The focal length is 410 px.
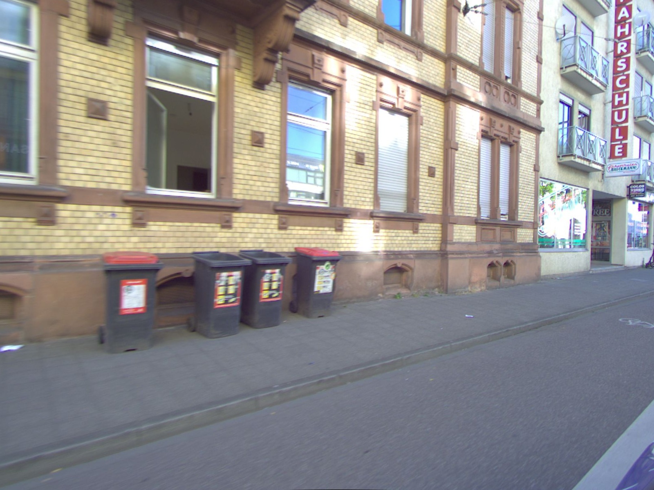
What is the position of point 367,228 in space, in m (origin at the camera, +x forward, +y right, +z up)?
(8.05, 0.82, 0.32)

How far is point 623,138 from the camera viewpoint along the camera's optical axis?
17.3m

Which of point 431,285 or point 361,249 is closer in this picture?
point 361,249

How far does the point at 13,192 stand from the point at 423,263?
23.7 ft

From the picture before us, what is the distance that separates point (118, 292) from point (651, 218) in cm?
2541

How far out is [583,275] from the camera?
13981 millimetres

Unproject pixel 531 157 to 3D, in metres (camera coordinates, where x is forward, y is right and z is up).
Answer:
(11.88, 6.11, 2.53)

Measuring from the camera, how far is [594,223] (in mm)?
15394

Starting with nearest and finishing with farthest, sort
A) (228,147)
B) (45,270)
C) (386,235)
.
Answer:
(45,270)
(228,147)
(386,235)

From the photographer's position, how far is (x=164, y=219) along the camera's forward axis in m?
5.68

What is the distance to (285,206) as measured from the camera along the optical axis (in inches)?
266

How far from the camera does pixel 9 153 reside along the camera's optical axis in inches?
202

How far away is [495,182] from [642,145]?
1367cm

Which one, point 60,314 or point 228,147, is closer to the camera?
point 60,314

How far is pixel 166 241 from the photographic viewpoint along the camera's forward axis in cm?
575

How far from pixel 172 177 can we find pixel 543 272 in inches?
436

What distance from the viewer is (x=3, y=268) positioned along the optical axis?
15.1 ft

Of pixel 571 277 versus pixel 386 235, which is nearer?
pixel 386 235

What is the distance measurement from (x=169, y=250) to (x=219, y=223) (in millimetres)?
810

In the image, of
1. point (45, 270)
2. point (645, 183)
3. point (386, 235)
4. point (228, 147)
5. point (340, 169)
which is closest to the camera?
point (45, 270)

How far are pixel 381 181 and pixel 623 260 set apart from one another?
15.9 metres

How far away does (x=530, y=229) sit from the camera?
470 inches

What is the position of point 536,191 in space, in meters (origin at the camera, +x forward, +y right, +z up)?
(12.10, 6.37, 1.56)
